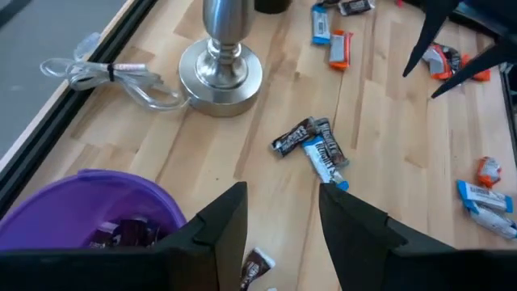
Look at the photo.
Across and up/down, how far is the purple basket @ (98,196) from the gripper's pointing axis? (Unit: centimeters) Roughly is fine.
Go 17 centimeters left and 8 centimeters down.

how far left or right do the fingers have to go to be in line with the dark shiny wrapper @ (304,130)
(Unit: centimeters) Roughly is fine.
5 centimeters right, approximately.

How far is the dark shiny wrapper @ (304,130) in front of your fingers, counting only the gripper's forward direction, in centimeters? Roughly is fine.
29 centimeters more.

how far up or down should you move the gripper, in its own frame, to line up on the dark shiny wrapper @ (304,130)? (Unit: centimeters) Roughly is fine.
It's 6 centimeters down in the gripper's frame.

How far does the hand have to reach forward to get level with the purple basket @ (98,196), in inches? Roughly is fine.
5 inches from the fingertips.

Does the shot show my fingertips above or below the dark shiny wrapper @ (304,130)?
The fingertips appear below the dark shiny wrapper @ (304,130) in the shot.

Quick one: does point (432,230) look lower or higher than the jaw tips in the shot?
Point (432,230) is lower in the shot.

